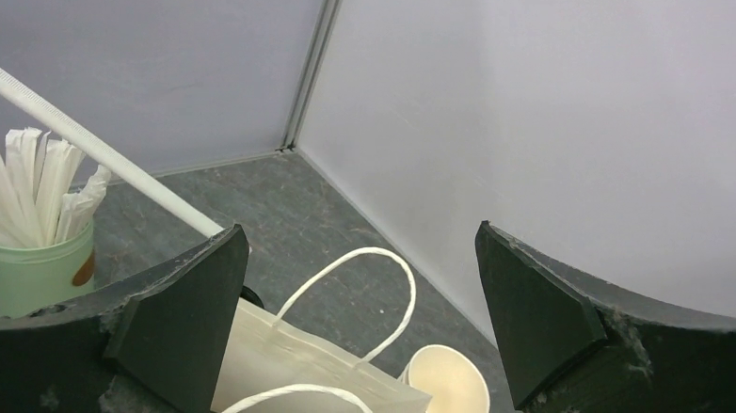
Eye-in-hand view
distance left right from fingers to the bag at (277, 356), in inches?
2.9 in to the left
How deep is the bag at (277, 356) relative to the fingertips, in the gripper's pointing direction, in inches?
Around 1.0 in
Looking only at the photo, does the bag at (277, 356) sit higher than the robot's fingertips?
No
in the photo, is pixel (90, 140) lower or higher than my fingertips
Higher
